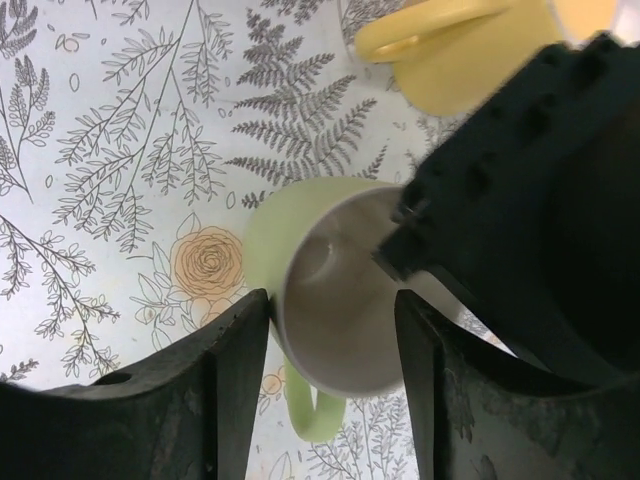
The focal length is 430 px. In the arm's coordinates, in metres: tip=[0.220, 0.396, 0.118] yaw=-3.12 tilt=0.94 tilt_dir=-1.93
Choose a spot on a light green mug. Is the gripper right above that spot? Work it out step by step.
Light green mug: at (349, 337)
Where the gripper would land: (331, 298)
Error right in the picture ≈ 0.020 m
Error up in the picture ≈ -0.020 m
Picture right, in the arm's axes = (cos(yaw), sin(yaw)) = (cos(-3.12), sin(-3.12)) = (-1.000, -0.022)
Picture up, in the arm's axes = (-sin(yaw), cos(yaw)) = (0.022, -1.000)
Move = error right × picture right + error up × picture up = 0.020 × (-1.000, -0.022) + (-0.020) × (0.022, -1.000) = (-0.020, 0.020) m
New position = tip + move = (0.220, 0.396) + (-0.020, 0.020) = (0.200, 0.416) m
Length of the move = √((-0.020)² + 0.020²) = 0.028 m
Lined up (within 0.02 m)? 0.028 ≥ 0.02, so no
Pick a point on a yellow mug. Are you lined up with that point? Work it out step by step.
Yellow mug: at (458, 44)
Where the gripper would land: (331, 298)
Error right in the picture ≈ 0.094 m
Error up in the picture ≈ 0.120 m
Picture right, in the arm's axes = (cos(yaw), sin(yaw)) = (cos(-3.12), sin(-3.12)) = (-1.000, -0.022)
Picture up, in the arm's axes = (-sin(yaw), cos(yaw)) = (0.022, -1.000)
Move = error right × picture right + error up × picture up = 0.094 × (-1.000, -0.022) + 0.120 × (0.022, -1.000) = (-0.091, -0.122) m
New position = tip + move = (0.220, 0.396) + (-0.091, -0.122) = (0.129, 0.274) m
Length of the move = √((-0.091)² + (-0.122)²) = 0.152 m
Lined up (within 0.02 m)? 0.152 ≥ 0.02, so no
